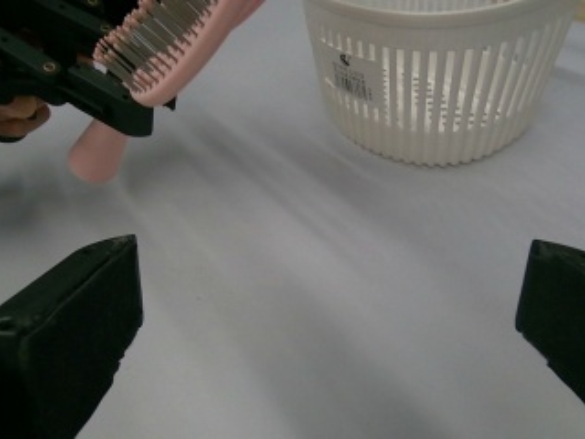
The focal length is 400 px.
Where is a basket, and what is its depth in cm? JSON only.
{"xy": [436, 66], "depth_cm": 19.5}
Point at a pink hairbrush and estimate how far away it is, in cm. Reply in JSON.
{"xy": [158, 50], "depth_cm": 14.9}
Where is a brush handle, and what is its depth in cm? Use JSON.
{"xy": [95, 150], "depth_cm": 23.2}
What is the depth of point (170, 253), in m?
0.25
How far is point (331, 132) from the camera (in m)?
0.29
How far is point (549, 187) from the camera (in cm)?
22.4
